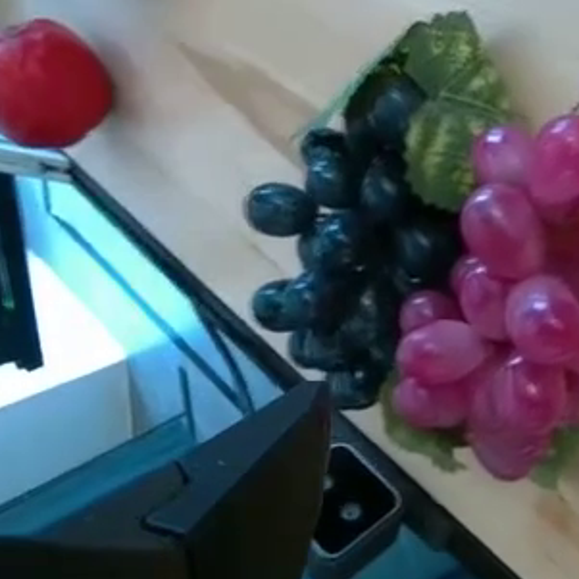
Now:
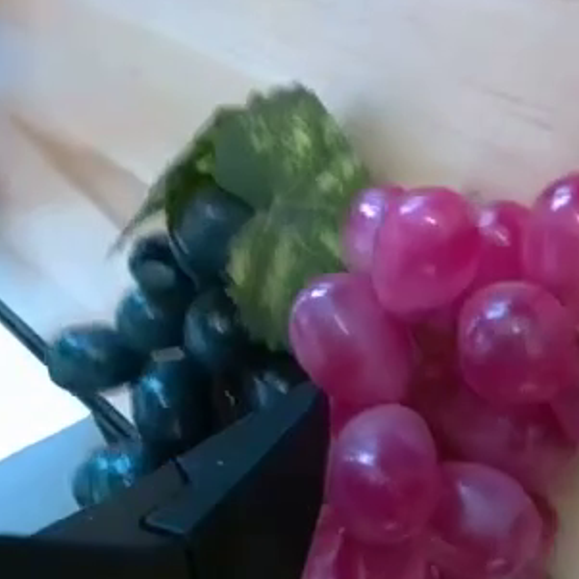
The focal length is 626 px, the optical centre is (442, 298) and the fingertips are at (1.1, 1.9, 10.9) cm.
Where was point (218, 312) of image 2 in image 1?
[386, 178]
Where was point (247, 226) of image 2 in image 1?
[421, 108]
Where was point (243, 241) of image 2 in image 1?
[418, 118]
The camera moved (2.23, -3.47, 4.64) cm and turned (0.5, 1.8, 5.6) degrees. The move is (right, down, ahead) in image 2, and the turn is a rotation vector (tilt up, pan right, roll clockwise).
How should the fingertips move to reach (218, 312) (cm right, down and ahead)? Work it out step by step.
Same point in image 1: (386, 178)
Lens distortion: small
Without the rotation = (386, 178) rotated by (-0.5, -1.8, -5.6) degrees = (355, 190)
Parallax in x = 355 - 218 = 137 px
Pixels from centre = 355 - 442 = -87 px
Depth = (focal length × move right - pixels from centre × move ahead) / parallax = (626 × 2.23 - (-87) × 4.64) / 137 = (1395.98 - (-403.68)) / 137 = 1799.66 / 137 = 13.1 cm
Right of the camera = (x - centre x) × depth / focal length = (218 - 442) × 13.1 / 626 = -4.7 cm
Down from the camera = (y - centre y) × depth / focal length = (312 - 298) × 13.1 / 626 = 0.3 cm
From the fingertips = (right, down, depth) - fingertips = (-4.7, 0.3, 13.1) - (1.1, 1.9, 10.9) = (-5.8, -1.6, 2.2) cm
Between the fingers? no
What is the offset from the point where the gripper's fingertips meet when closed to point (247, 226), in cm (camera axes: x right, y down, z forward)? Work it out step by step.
Same point in image 1: (421, 108)
Lens distortion: small
Without the rotation = (421, 108) rotated by (-0.5, -1.8, -5.6) degrees = (383, 117)
Parallax in x = 383 - 247 = 136 px
Pixels from centre = 383 - 442 = -59 px
Depth = (focal length × move right - pixels from centre × move ahead) / parallax = (626 × 2.23 - (-59) × 4.64) / 136 = (1395.98 - (-273.76)) / 136 = 1669.74 / 136 = 12.3 cm
Right of the camera = (x - centre x) × depth / focal length = (247 - 442) × 12.3 / 626 = -3.8 cm
Down from the camera = (y - centre y) × depth / focal length = (226 - 298) × 12.3 / 626 = -1.4 cm
From the fingertips = (right, down, depth) - fingertips = (-3.8, -1.4, 12.3) - (1.1, 1.9, 10.9) = (-4.9, -3.3, 1.4) cm
Between the fingers? no
